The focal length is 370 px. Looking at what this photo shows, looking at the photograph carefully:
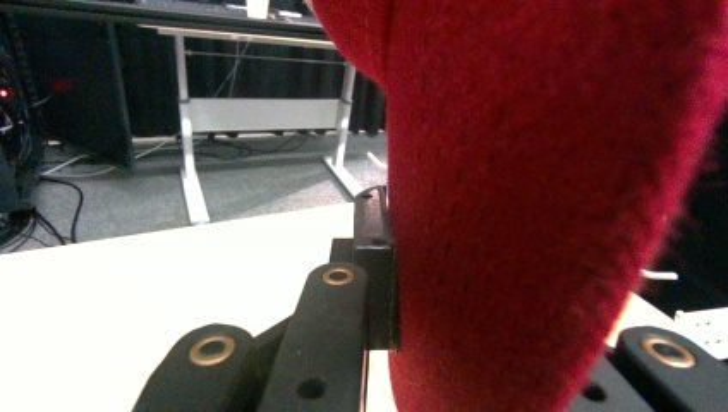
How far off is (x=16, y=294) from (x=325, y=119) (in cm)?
159.6

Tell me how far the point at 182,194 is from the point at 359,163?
0.949 metres

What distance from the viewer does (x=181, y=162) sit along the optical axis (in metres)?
1.834

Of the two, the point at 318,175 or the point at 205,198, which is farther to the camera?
the point at 318,175

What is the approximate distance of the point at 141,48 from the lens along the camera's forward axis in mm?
1677

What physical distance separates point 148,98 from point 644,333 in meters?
2.121

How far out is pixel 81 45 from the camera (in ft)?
4.341

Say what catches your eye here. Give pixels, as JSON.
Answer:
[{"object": "cap", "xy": [550, 198]}]

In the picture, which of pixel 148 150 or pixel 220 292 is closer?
pixel 220 292

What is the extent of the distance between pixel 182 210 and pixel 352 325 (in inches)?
63.81

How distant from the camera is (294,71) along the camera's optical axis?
195.1 cm

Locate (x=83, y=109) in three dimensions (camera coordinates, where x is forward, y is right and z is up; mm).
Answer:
(1480, -1125, 390)

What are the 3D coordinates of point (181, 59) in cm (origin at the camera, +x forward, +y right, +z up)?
(138.7, -68.5, 55.1)

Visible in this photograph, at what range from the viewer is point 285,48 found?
185.9 cm

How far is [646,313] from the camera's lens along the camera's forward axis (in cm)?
50.8

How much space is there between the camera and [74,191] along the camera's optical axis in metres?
1.500

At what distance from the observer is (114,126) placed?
1.420 m

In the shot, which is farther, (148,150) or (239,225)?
(148,150)
